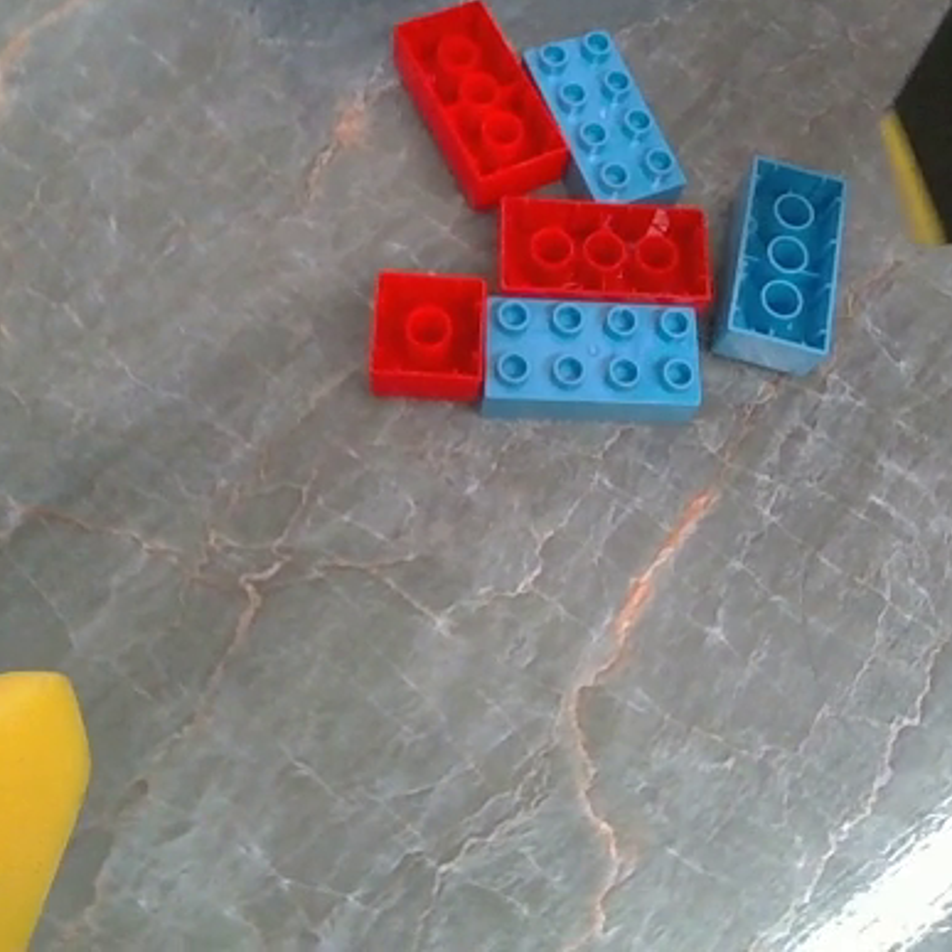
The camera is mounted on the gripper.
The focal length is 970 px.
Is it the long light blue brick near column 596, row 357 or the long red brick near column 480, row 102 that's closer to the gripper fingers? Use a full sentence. Given the long light blue brick near column 596, row 357 and the long red brick near column 480, row 102, the closer one to the gripper is the long light blue brick.
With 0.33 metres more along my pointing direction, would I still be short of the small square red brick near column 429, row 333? No.
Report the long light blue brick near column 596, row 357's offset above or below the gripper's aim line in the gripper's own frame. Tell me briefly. The gripper should go 0.050 metres down.
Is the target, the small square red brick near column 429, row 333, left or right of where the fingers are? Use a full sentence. Relative to my fingers, the small square red brick near column 429, row 333 is on my left.
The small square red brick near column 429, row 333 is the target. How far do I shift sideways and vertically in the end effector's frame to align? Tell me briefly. It's 0.039 metres left and 0.042 metres down.
